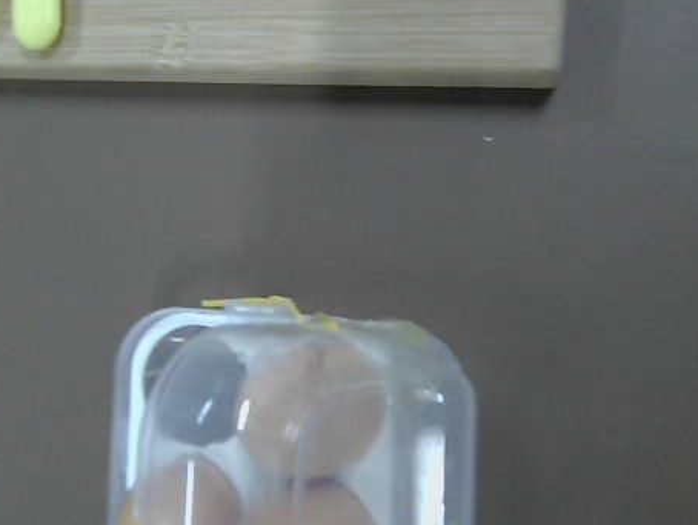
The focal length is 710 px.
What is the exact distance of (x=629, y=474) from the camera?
9.28 inches

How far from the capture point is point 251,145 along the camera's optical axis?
28.2cm

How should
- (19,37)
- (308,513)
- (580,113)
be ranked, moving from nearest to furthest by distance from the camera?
(308,513)
(580,113)
(19,37)

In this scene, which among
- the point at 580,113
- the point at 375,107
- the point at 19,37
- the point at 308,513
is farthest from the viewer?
the point at 19,37

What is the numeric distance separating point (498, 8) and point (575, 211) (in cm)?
7.4

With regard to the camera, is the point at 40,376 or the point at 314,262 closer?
the point at 314,262

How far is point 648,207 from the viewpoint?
238 millimetres

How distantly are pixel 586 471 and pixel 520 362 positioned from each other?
0.137 ft

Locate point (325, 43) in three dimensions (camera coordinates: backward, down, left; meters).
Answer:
(-0.257, -0.079, 0.009)

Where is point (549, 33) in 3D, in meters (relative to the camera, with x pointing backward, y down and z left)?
(-0.233, -0.075, -0.066)

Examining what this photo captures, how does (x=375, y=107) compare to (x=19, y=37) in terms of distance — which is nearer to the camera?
(x=375, y=107)

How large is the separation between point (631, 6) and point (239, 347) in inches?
6.94

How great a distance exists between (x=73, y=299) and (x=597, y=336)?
21.1 cm

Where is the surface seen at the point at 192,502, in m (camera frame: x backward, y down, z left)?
(-0.226, 0.076, 0.049)

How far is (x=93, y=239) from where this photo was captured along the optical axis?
30.1 centimetres

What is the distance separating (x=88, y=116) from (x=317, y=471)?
0.18m

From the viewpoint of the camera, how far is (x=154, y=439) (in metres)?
0.24

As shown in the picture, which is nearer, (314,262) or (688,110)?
(688,110)

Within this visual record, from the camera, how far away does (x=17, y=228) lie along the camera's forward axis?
31.3 centimetres

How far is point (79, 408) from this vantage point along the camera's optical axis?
0.30 metres

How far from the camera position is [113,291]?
0.975ft

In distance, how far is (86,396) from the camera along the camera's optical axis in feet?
0.98

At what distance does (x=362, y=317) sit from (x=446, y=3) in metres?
0.12
